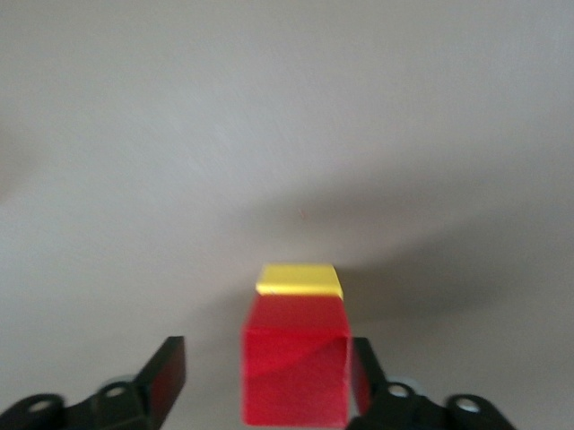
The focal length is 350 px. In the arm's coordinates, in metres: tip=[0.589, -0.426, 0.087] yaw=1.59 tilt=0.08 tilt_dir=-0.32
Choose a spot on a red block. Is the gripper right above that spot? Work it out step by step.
Red block: pixel (296, 372)
Spot straight below the gripper: (268, 346)
Gap right in the picture ≈ 0.013 m
Gap up in the picture ≈ -0.013 m
Picture right, in the arm's axes = (cos(yaw), sin(yaw)) = (cos(1.59), sin(1.59)) = (-0.019, 1.000)
Picture up, in the arm's axes = (-sin(yaw), cos(yaw)) = (-1.000, -0.019)
Move = gap right × picture right + gap up × picture up = 0.013 × (-0.019, 1.000) + (-0.013) × (-1.000, -0.019) = (0.013, 0.013) m
Goal = tip + move = (0.589, -0.426) + (0.013, 0.013) = (0.602, -0.413) m
Length of the move = √(0.013² + 0.013²) = 0.018 m
Lined up (within 0.02 m)? 0.018 < 0.02, so yes
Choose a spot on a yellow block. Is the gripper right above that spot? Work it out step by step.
Yellow block: pixel (299, 279)
Spot straight below the gripper: (268, 346)
Gap right in the picture ≈ 0.014 m
Gap up in the picture ≈ 0.010 m
Picture right, in the arm's axes = (cos(yaw), sin(yaw)) = (cos(1.59), sin(1.59)) = (-0.019, 1.000)
Picture up, in the arm's axes = (-sin(yaw), cos(yaw)) = (-1.000, -0.019)
Move = gap right × picture right + gap up × picture up = 0.014 × (-0.019, 1.000) + 0.010 × (-1.000, -0.019) = (-0.010, 0.014) m
Goal = tip + move = (0.589, -0.426) + (-0.010, 0.014) = (0.579, -0.412) m
Length of the move = √((-0.010)² + 0.014²) = 0.017 m
Lined up (within 0.02 m)? 0.017 < 0.02, so yes
